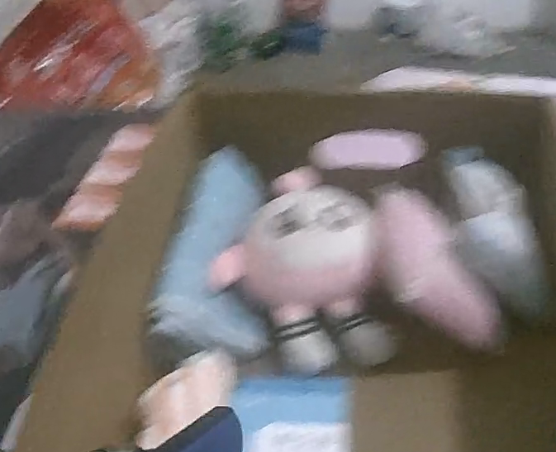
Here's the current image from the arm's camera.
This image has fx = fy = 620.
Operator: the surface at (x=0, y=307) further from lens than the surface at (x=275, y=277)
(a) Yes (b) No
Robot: (a) Yes
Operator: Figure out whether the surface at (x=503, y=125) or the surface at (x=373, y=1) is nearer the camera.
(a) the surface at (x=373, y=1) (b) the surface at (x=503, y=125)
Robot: (b) the surface at (x=503, y=125)
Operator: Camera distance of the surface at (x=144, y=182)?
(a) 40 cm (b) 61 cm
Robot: (a) 40 cm
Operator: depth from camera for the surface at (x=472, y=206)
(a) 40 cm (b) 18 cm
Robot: (a) 40 cm
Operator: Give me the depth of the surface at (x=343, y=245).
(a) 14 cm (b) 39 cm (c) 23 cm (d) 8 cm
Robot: (b) 39 cm
